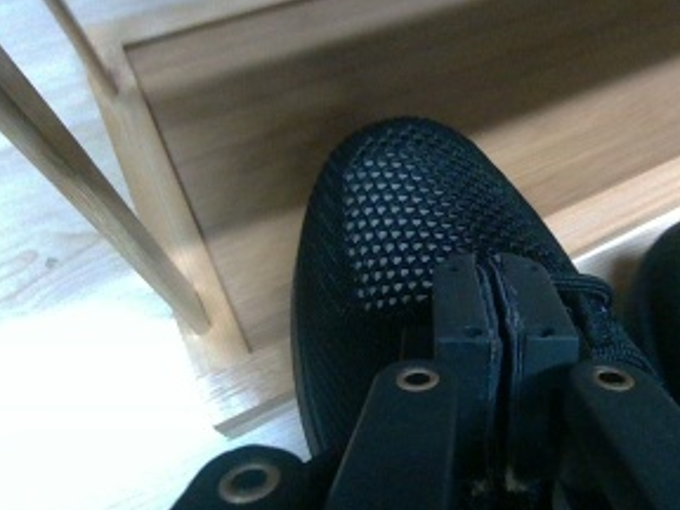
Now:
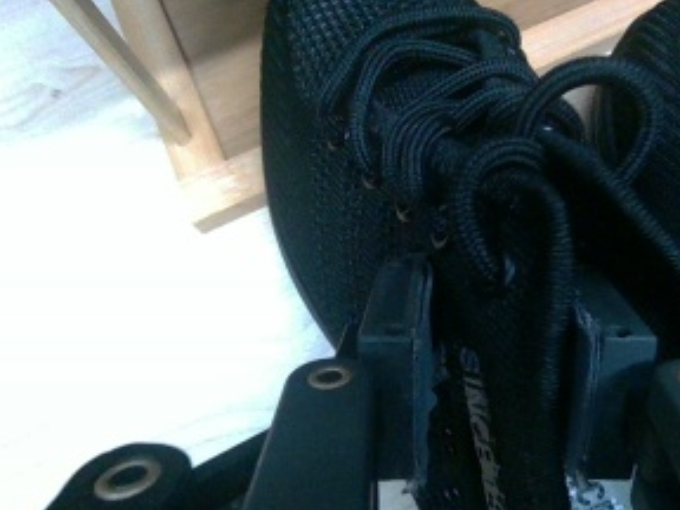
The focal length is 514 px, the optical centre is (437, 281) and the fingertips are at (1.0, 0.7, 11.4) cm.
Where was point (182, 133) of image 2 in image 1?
[200, 320]
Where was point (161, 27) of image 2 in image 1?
[176, 197]
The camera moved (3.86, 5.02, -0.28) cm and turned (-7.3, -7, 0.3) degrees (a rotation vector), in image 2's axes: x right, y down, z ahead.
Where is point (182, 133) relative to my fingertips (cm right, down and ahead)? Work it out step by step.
Same point in image 1: (200, 320)
Lens distortion: small
With the camera's turn undone = (200, 320) rotated by (7.3, 7, -0.3) degrees = (273, 255)
Disparity in y = 255 − 133 = 122 px
Pixels from centre = 255 − 281 = -26 px
Depth = (focal length × move down − pixels from centre × move ahead) / disparity = (514 × 5.02 − (-26) × (-0.28)) / 122 = (2580.28 − 7.28) / 122 = 2573 / 122 = 21.1 cm
Right of the camera = (x − centre x) × depth / focal length = (182 − 437) × 21.1 / 514 = -10.5 cm
Down from the camera = (y − centre y) × depth / focal length = (133 − 281) × 21.1 / 514 = -6.1 cm
From the fingertips = (right, down, depth) − fingertips = (-10.5, -6.1, 21.1) − (1.0, 0.7, 11.4) = (-11.5, -6.8, 9.7) cm
Between the fingers? no
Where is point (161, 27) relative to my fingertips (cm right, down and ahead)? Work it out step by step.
Same point in image 1: (176, 197)
Lens distortion: small
With the camera's turn undone = (176, 197) rotated by (7.3, 7, -0.3) degrees = (244, 135)
Disparity in y = 135 − 27 = 108 px
Pixels from centre = 135 − 281 = -146 px
Depth = (focal length × move down − pixels from centre × move ahead) / disparity = (514 × 5.02 − (-146) × (-0.28)) / 108 = (2580.28 − 40.88) / 108 = 2539.4 / 108 = 23.5 cm
Right of the camera ≈ -12.7 cm
Down from the camera ≈ -11.8 cm
From the fingertips = (right, down, depth) − fingertips = (-12.7, -11.8, 23.5) − (1.0, 0.7, 11.4) = (-13.7, -12.5, 12.1) cm
Between the fingers? no
